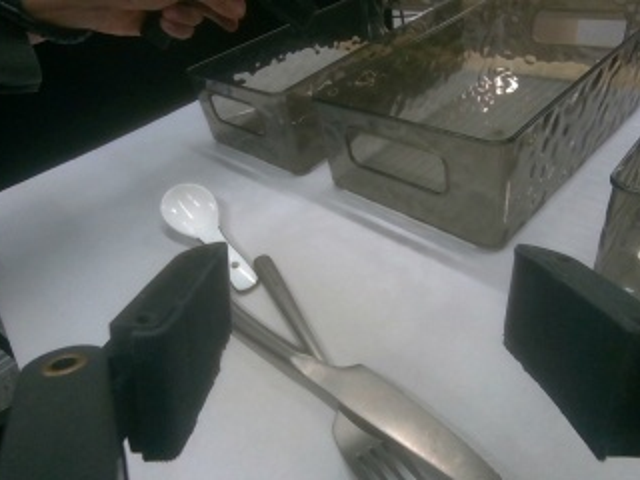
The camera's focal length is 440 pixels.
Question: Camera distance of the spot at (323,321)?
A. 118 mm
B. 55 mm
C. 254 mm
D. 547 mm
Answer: C.

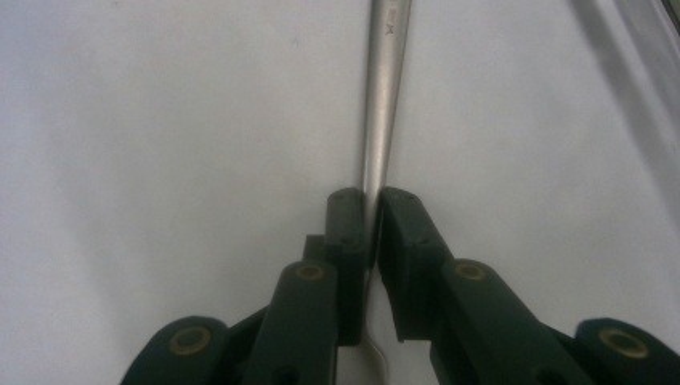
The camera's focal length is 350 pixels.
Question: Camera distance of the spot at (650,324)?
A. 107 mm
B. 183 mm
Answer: A.

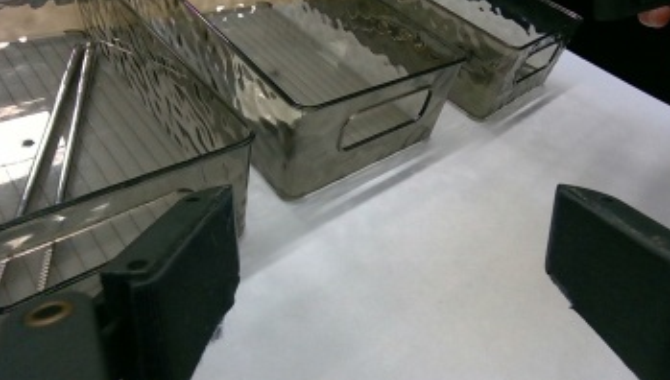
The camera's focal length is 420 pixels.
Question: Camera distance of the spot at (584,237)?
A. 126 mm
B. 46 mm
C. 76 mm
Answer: C.

